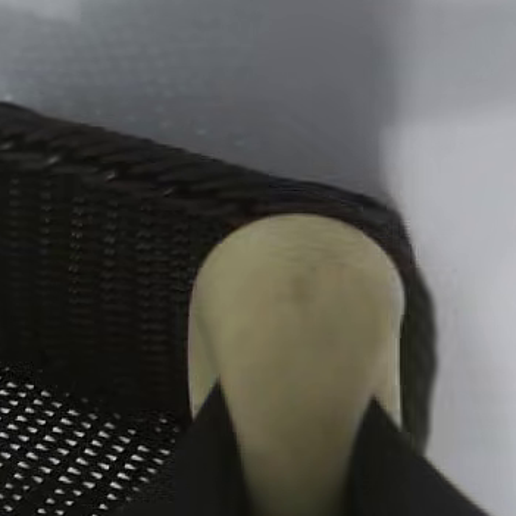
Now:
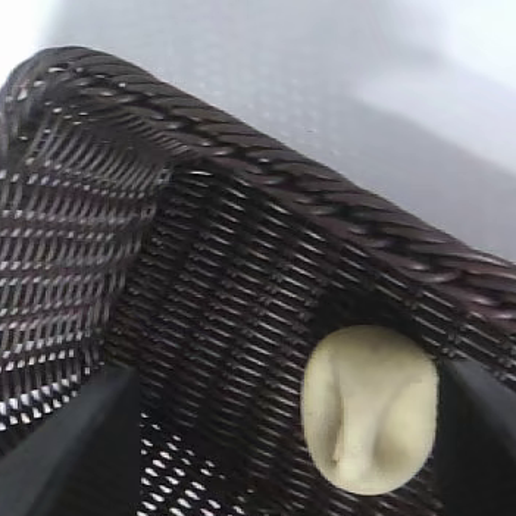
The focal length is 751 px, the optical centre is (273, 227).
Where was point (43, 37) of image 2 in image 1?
out of view
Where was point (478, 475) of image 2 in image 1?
on the gripper
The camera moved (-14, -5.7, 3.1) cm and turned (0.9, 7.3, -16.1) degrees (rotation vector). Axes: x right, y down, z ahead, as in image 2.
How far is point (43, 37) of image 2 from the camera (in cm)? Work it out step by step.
Same point in image 1: out of view, so can't triangulate
Estimated depth: about 38.4 cm
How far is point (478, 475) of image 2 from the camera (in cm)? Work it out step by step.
Same point in image 1: it moves with the camera, so can't triangulate
Estimated depth: about 10.1 cm
